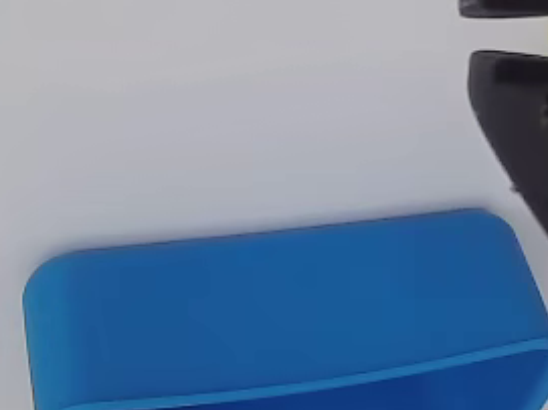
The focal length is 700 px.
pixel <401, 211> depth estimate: 12.2 inches
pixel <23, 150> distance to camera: 9.7 inches
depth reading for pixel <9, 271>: 11.1 inches
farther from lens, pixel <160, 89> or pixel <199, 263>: pixel <199, 263>
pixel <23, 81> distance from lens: 9.0 inches
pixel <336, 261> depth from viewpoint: 11.7 inches
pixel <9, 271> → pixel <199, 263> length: 3.1 inches
